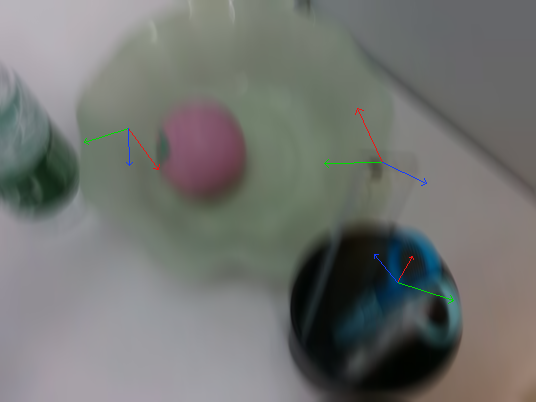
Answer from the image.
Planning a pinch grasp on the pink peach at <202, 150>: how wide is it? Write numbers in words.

Sixty-one millimetres.

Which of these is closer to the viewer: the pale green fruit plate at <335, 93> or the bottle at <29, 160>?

The bottle.

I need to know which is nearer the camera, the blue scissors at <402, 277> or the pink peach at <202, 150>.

The blue scissors.

